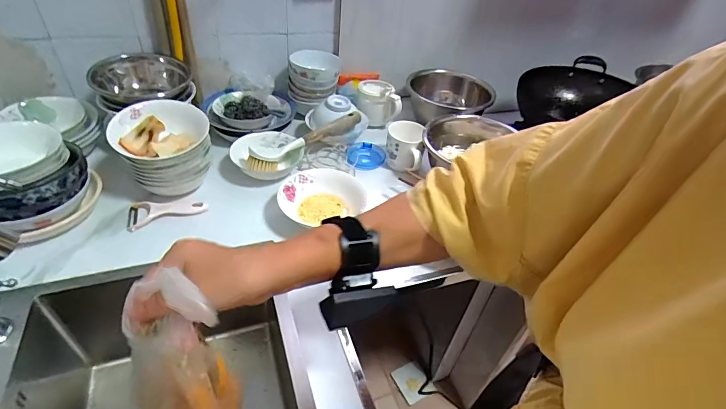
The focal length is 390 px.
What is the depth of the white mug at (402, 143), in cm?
82.3
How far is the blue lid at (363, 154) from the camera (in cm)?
85.7
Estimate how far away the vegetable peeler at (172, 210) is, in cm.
67.1
